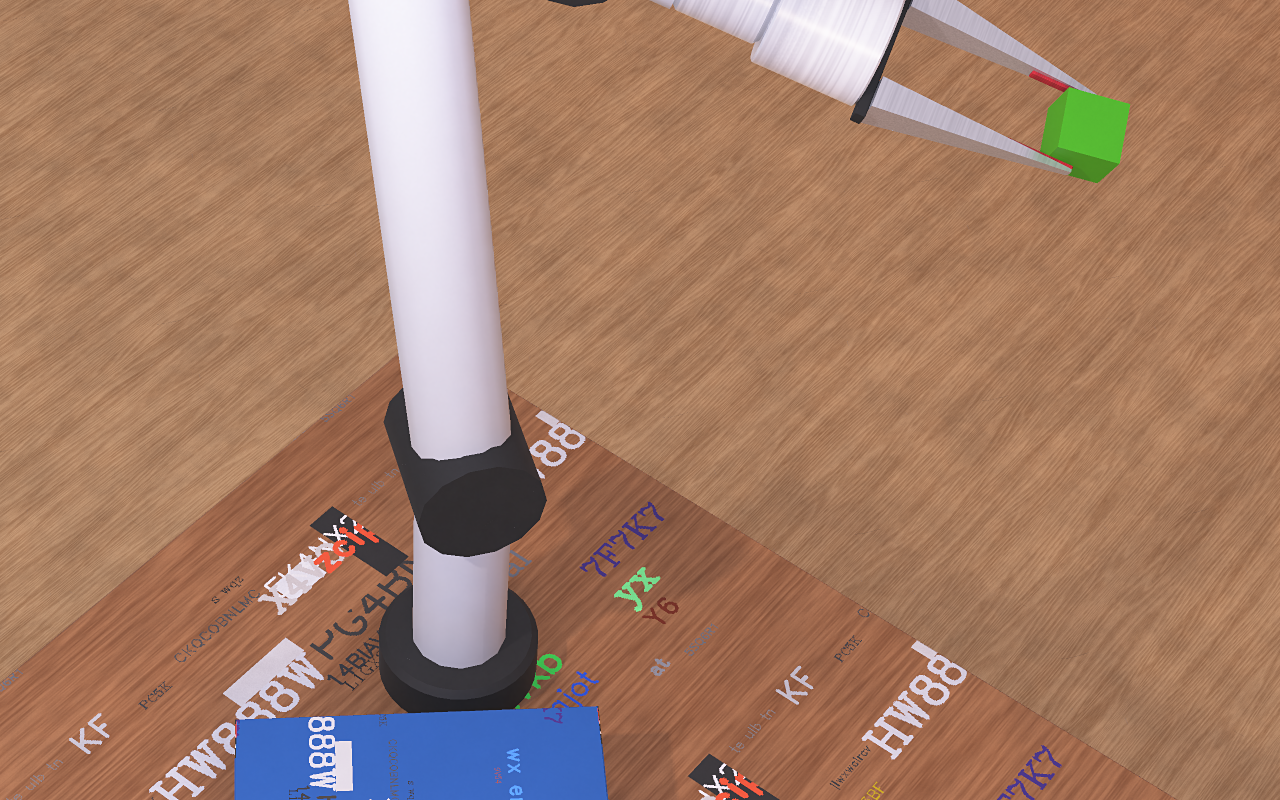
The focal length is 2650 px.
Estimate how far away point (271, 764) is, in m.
1.461
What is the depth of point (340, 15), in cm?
304.8
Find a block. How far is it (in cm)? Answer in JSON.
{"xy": [1086, 133], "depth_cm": 141.4}
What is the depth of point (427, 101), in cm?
123.5
